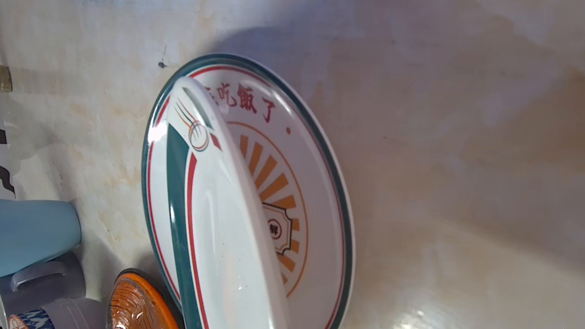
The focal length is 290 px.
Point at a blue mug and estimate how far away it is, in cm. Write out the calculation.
Location: (11, 234)
Edges: (10, 200), (28, 265)
Apparent span = sqrt((28 - 10)**2 + (265 - 200)**2) = 67 px
Actual span ~ 7.5 cm
Depth = focal length * actual span / apparent span = 290 * 7.5 / 67 = 32.5 cm
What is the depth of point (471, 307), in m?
0.118
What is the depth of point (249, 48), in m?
0.160
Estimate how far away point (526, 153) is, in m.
0.099
